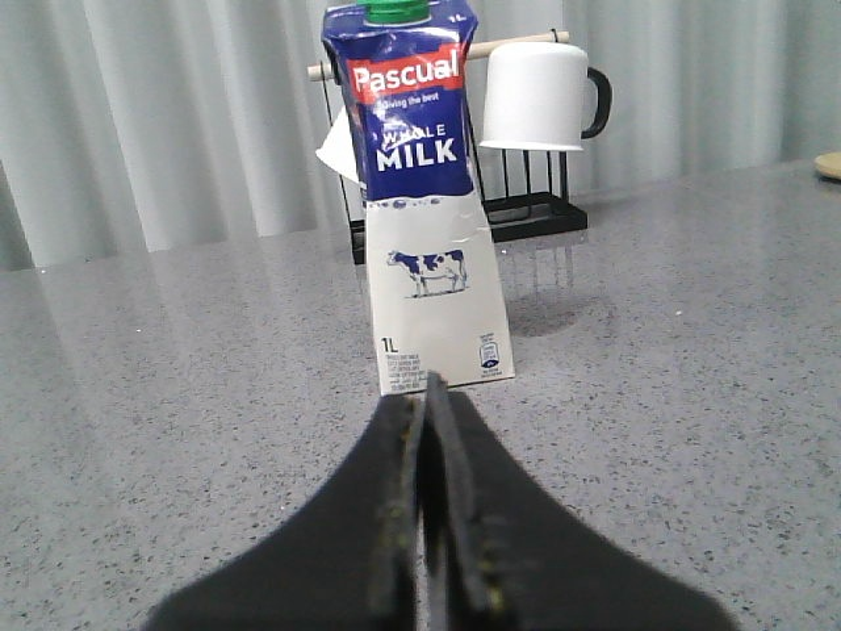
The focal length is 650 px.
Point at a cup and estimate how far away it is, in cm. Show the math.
Position in the image: (535, 78)
Opposite edges: (545, 149), (550, 43)
Size in pixels = sqrt((550 - 545)**2 + (149 - 43)**2) = 106 px
Physical size ~ 8.5 cm
Depth = focal length * physical size / size in pixels = 650 * 8.5 / 106 = 52.1 cm
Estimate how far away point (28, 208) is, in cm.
72.0
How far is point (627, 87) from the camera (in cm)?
74.9
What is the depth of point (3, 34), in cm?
66.3
